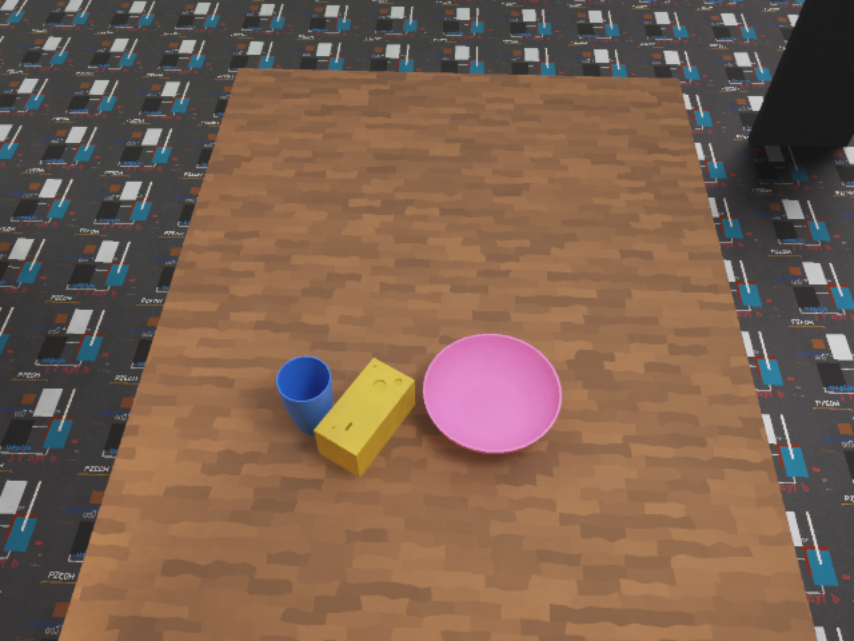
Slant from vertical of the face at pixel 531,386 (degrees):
53
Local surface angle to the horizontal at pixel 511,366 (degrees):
40
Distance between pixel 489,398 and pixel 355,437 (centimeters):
22.0
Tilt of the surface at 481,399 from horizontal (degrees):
0
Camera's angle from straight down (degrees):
37
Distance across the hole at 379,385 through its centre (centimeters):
1.9
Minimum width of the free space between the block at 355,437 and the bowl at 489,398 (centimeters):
1.2
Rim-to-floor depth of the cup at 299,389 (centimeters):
10.4
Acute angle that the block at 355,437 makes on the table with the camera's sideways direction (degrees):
57
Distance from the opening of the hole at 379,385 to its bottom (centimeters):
0.5
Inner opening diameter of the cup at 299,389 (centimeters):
6.9
